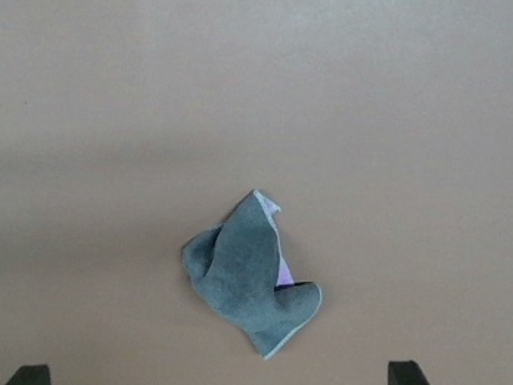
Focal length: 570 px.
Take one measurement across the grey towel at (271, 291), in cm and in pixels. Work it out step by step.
Real size ≈ 15.2 cm
Edges: (219, 226), (300, 328)
Size in pixels = sqrt((300 - 219)^2 + (328 - 226)^2) = 130 px
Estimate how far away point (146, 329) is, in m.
0.67
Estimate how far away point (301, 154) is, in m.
0.64
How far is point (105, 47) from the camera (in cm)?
60.8
